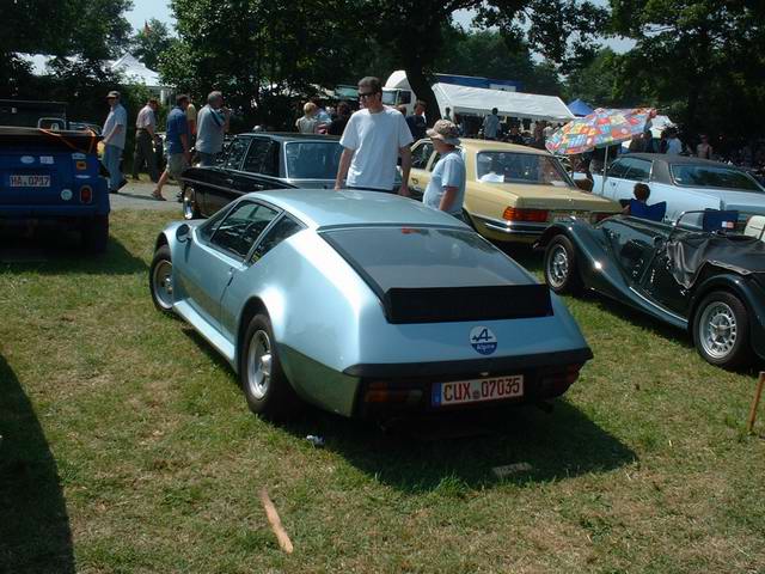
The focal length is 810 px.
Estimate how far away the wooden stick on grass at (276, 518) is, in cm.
352.7
